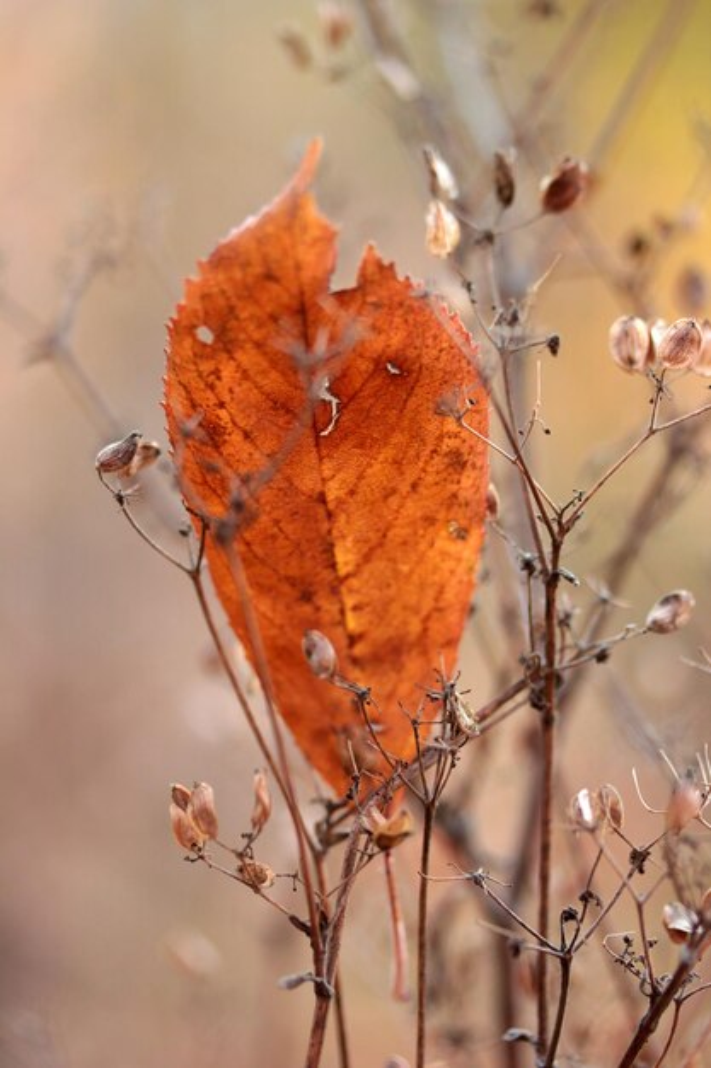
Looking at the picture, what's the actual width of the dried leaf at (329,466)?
Roughly 3.2 cm.
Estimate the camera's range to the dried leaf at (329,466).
Roughly 21.4 cm.
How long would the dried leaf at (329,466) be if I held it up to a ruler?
Roughly 6.5 cm.
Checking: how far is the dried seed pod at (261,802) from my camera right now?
Roughly 22.1 cm.
